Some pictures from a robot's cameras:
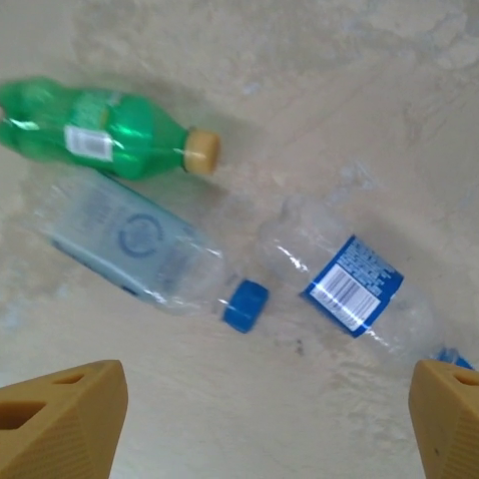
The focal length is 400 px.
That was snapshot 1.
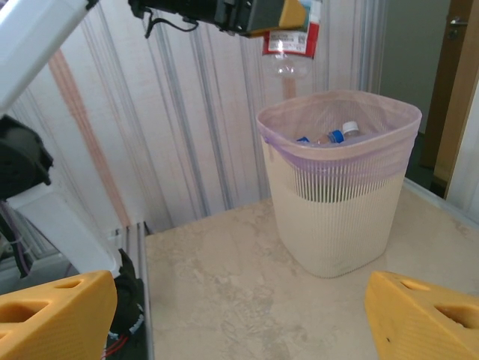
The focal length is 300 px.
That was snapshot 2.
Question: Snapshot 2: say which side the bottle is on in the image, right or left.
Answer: right

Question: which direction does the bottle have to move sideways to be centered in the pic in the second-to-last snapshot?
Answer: right

